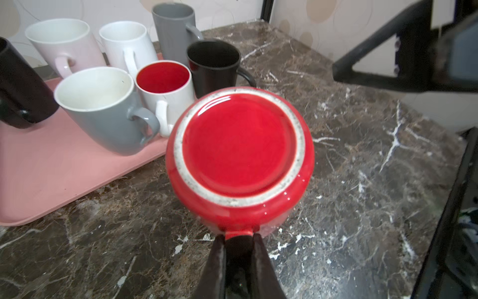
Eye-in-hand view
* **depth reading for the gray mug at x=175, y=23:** 0.305 meters.
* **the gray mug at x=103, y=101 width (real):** 0.080 meters.
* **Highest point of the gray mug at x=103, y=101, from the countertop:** 0.105 meters.
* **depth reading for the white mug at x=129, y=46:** 0.295 meters.
